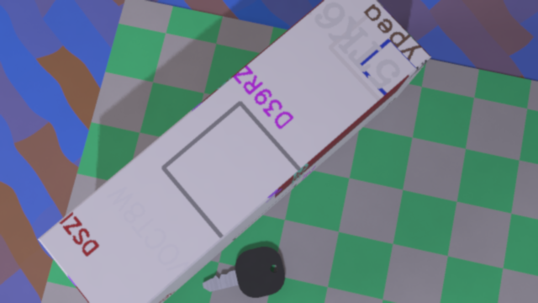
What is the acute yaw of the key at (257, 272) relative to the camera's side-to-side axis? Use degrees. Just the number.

13

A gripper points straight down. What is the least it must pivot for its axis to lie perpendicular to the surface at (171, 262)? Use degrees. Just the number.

0

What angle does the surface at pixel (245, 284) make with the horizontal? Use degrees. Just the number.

0

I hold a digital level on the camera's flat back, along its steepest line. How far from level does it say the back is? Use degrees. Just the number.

9

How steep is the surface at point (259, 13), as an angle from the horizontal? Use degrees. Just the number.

0

